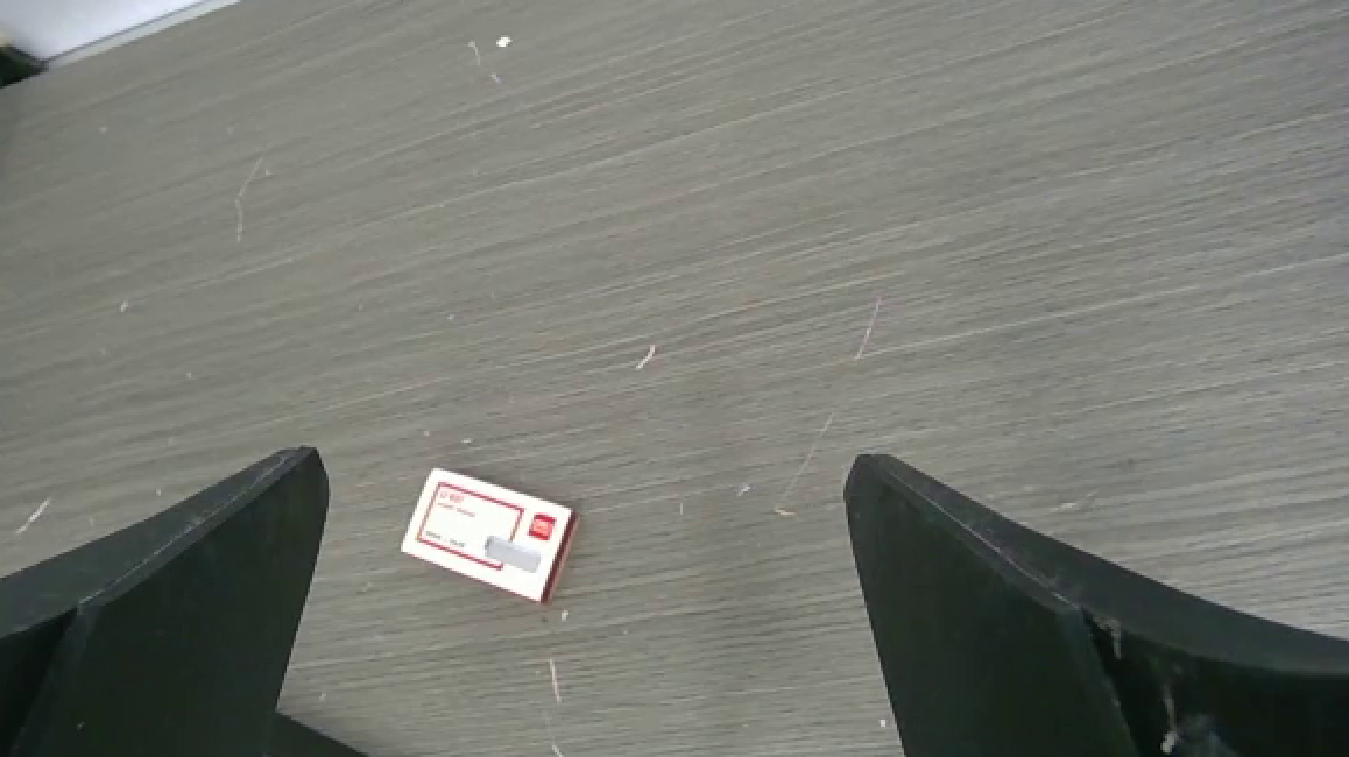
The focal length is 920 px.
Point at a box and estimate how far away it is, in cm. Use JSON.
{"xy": [492, 534], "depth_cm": 37.5}
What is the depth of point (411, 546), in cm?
38.5
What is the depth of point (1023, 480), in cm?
32.6
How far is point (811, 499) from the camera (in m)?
0.348
